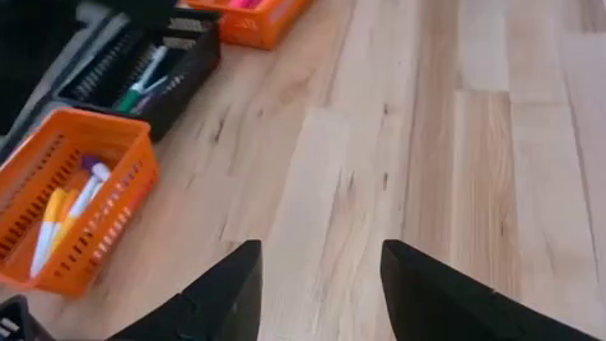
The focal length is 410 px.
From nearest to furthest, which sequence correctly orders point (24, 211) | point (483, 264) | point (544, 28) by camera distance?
1. point (483, 264)
2. point (24, 211)
3. point (544, 28)

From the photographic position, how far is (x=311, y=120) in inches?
15.18

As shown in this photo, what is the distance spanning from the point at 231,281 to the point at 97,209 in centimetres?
26.2

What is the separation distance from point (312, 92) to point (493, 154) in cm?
17.4

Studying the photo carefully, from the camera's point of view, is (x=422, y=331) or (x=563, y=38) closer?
(x=422, y=331)

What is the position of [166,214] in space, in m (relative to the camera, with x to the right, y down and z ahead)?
(-0.117, 0.038, 0.347)

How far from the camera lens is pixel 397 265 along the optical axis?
0.093 meters

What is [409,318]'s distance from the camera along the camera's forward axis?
0.289ft

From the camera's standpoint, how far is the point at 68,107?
367 millimetres

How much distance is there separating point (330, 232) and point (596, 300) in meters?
0.171

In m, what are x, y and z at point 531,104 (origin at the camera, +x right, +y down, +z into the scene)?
(0.190, -0.054, 0.352)

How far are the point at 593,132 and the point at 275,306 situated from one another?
27.5 cm

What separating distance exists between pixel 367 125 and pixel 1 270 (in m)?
0.332

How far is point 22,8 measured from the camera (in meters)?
0.193

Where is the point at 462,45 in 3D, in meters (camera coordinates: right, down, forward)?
(0.156, -0.122, 0.413)

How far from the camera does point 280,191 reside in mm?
341

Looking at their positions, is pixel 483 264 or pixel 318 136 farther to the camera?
pixel 318 136

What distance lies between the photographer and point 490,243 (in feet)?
0.931

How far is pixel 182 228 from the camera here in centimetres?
33.5

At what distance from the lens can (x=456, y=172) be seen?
12.74 inches

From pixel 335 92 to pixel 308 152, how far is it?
7.6 cm

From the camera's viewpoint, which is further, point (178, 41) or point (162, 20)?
point (178, 41)

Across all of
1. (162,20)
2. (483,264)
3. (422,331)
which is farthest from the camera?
(483,264)
